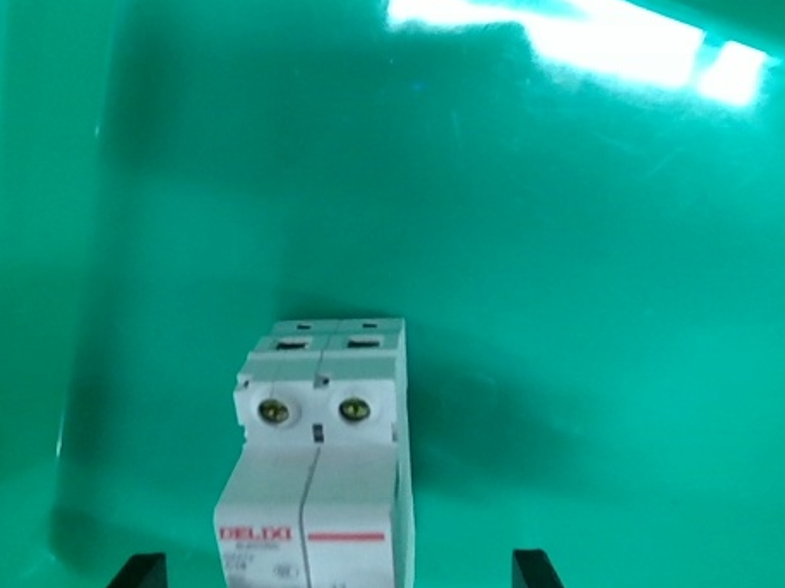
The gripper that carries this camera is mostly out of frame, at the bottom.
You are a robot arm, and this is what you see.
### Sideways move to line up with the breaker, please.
left by 3 mm

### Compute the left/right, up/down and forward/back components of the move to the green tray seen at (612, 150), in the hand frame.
right by 66 mm, up by 103 mm, forward by 7 mm

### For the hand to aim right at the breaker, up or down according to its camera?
up

